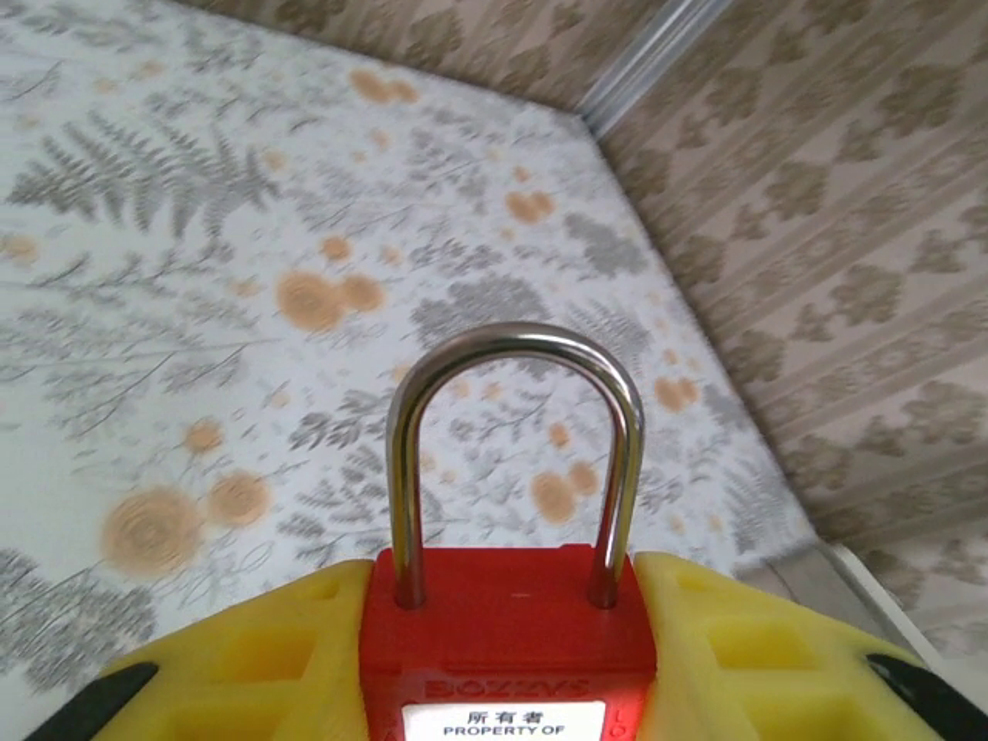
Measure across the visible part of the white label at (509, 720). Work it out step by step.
True size ≈ 2.5 cm
Edge pixels: (403, 720), (602, 720)
Size in pixels = 602 − 403 = 199 px
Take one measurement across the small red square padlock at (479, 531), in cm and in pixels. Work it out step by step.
True size ≈ 3.1 cm
Edge pixels: (392, 531), (627, 531)
Size in pixels = 627 − 392 = 235 px
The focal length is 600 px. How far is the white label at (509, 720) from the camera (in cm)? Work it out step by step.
Depth = focal length × true size / size in pixels = 600 × 2.5 / 199 = 7.5 cm
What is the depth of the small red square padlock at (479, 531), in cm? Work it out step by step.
Depth = focal length × true size / size in pixels = 600 × 3.1 / 235 = 7.9 cm
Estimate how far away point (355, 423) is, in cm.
37.5
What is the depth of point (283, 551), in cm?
31.2
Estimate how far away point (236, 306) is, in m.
0.364
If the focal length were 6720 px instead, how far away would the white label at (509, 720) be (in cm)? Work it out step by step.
Depth = focal length × true size / size in pixels = 6720 × 2.5 / 199 = 84.4 cm
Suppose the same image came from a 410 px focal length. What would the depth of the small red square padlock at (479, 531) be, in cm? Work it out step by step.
Depth = focal length × true size / size in pixels = 410 × 3.1 / 235 = 5.4 cm
